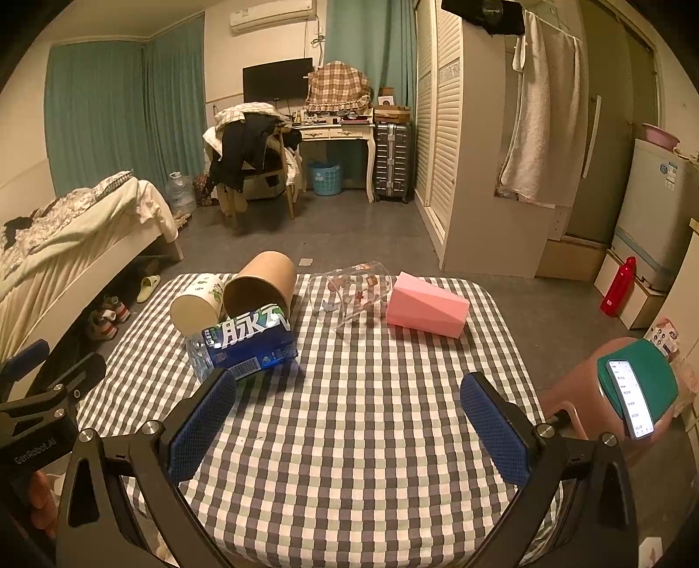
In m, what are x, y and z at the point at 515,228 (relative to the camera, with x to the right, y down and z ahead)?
(0.855, -0.337, 1.177)

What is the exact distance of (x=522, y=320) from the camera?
1.077m

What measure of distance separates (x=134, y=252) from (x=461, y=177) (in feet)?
5.630

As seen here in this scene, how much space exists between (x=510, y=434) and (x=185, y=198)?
9.645ft

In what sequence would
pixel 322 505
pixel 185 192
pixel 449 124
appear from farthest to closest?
pixel 185 192
pixel 449 124
pixel 322 505

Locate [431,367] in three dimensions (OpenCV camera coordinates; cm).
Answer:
(9.5, 8.6, 29.5)

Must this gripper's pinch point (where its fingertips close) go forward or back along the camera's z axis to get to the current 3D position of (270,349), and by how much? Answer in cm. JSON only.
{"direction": "forward", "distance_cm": 12.9}

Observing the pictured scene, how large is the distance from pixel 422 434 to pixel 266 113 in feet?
6.144

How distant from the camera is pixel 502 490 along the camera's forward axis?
168 mm

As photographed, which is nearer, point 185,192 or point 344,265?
point 344,265

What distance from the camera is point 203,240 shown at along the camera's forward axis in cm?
179.9

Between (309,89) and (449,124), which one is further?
(309,89)

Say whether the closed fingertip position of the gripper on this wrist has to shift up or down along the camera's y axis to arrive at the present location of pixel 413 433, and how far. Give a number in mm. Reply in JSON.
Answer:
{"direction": "down", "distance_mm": 98}

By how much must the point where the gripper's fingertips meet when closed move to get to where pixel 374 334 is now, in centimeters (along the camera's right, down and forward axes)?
(3.0, 1.6, 21.0)

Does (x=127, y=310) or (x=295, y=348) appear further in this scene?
(x=127, y=310)

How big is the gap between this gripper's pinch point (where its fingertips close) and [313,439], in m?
0.145

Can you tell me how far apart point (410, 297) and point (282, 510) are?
26.3cm

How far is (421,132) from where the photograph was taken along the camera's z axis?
1932 millimetres

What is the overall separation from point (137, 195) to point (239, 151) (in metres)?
0.662

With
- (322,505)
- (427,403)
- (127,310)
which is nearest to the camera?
(322,505)

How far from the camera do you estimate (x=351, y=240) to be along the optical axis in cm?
171.8

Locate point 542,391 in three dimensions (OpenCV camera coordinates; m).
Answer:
(0.725, 0.369, 0.775)

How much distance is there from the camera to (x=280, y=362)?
273 mm

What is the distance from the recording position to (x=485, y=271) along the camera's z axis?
1360mm

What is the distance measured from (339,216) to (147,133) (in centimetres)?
293.9

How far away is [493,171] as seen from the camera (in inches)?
40.40

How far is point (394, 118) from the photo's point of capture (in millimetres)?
1881
